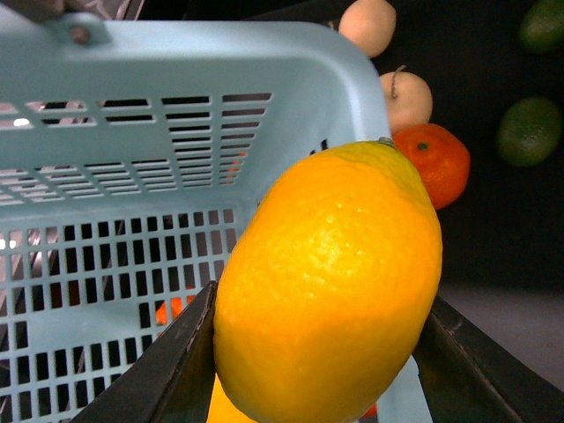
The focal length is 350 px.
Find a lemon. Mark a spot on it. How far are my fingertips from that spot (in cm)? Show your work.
Where the fingertips would meet: pixel (309, 294), depth ~ 10.0 cm
Lemon: pixel (330, 282), depth ~ 7.0 cm
Ahead = object depth - fingertip depth = 7.0 - 10.0 = -3.0 cm
Right of the fingertips ~ 0.2 cm
Down from the fingertips ~ -0.9 cm
Straight-line distance = sqrt(ahead**2 + right**2 + down**2) = sqrt((-3.0)**2 + 0.2**2 + (-0.9)**2) = 3.1 cm
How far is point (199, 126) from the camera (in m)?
0.193
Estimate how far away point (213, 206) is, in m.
0.317
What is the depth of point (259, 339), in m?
0.072
